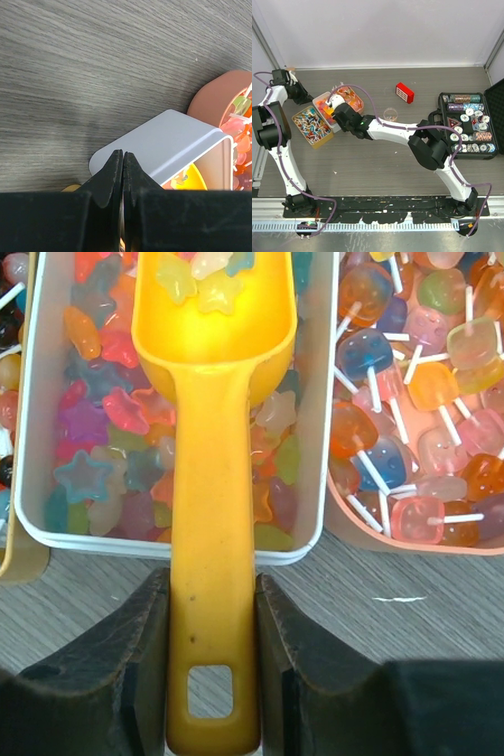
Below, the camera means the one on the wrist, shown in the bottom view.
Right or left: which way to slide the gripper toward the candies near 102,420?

Left

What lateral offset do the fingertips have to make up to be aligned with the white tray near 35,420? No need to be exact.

6 cm left

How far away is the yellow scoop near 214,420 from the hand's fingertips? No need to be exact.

5 cm

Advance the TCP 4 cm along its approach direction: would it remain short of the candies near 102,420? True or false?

True

